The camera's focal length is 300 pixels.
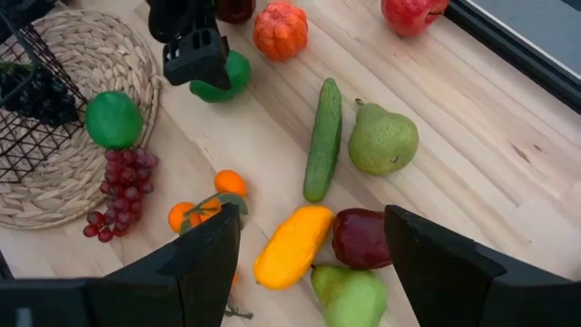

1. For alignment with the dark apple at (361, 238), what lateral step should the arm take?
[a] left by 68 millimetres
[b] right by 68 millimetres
[b] right by 68 millimetres
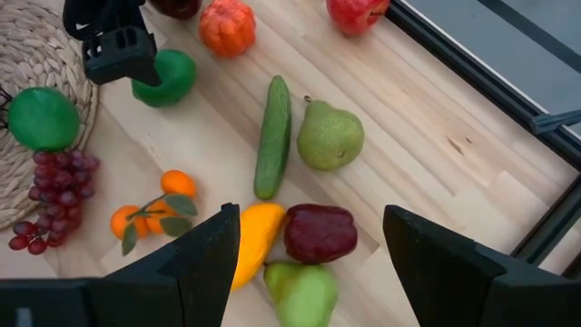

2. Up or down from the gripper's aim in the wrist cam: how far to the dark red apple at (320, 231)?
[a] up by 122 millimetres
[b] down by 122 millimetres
[b] down by 122 millimetres
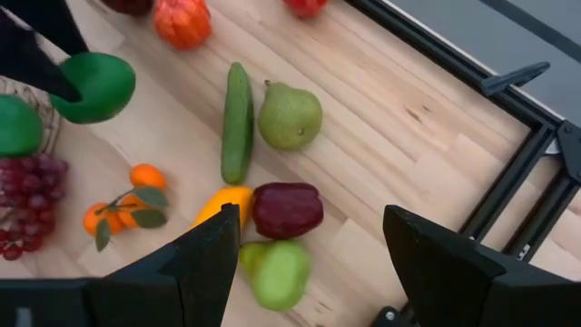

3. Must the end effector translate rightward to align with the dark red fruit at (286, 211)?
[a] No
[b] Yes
[a] No
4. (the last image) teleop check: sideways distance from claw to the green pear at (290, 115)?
Left by 8 millimetres.
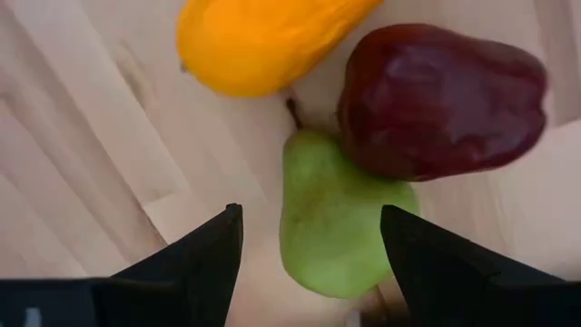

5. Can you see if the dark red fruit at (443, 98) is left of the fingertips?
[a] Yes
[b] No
[b] No
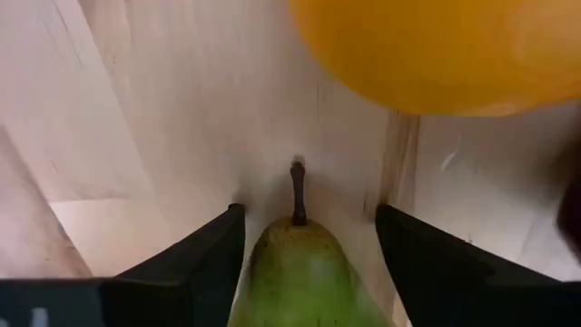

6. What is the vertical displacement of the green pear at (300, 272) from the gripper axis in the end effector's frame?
Down by 8 millimetres.
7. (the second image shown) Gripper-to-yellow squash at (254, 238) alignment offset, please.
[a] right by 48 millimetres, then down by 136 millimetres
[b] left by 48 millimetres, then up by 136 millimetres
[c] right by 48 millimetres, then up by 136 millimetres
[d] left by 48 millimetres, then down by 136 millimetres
[d] left by 48 millimetres, then down by 136 millimetres
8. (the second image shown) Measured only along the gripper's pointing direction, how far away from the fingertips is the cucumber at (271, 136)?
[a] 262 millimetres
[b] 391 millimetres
[a] 262 millimetres
